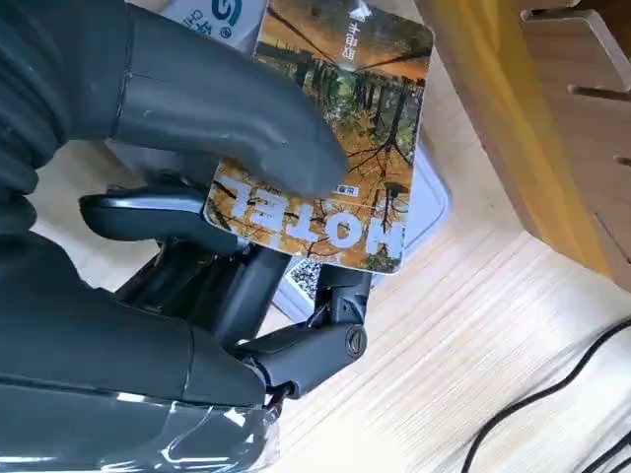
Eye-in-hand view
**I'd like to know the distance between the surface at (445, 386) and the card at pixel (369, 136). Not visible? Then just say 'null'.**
Roughly 20.0 centimeters.

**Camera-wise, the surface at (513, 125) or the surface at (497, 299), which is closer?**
The surface at (513, 125).

